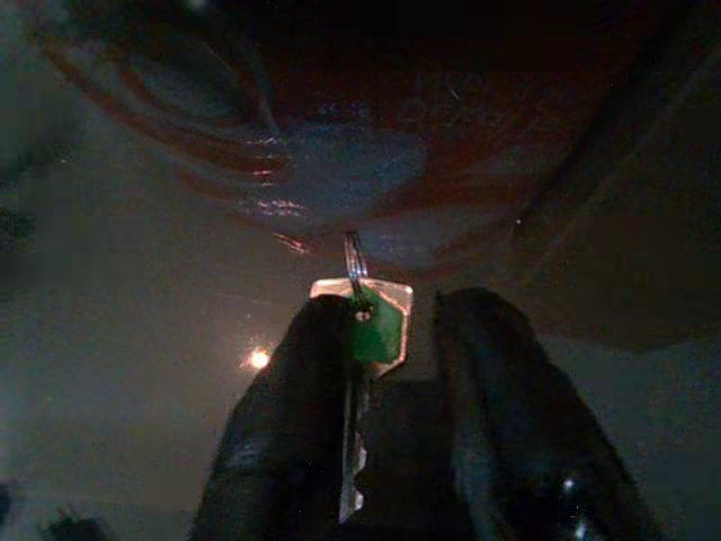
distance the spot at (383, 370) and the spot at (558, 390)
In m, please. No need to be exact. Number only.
0.04

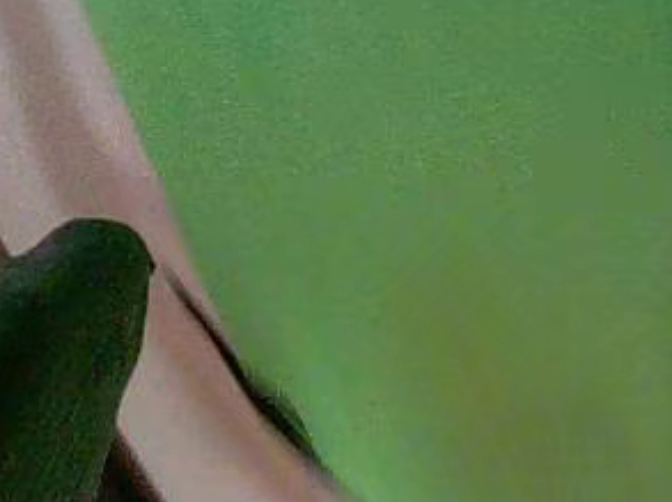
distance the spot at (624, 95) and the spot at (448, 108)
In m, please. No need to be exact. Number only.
0.03

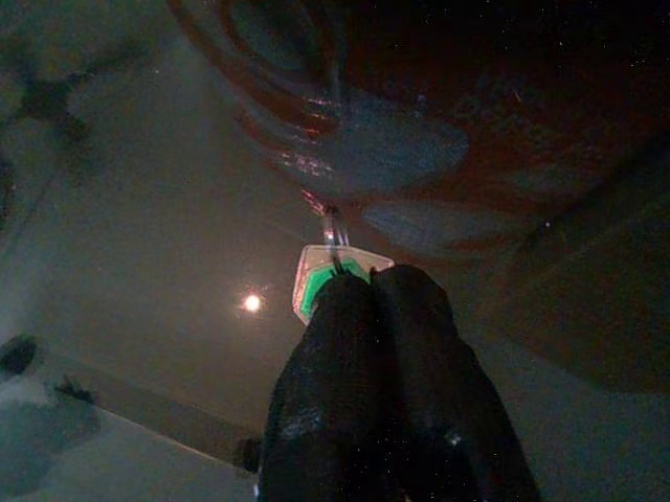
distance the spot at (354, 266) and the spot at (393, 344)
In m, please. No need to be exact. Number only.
0.04

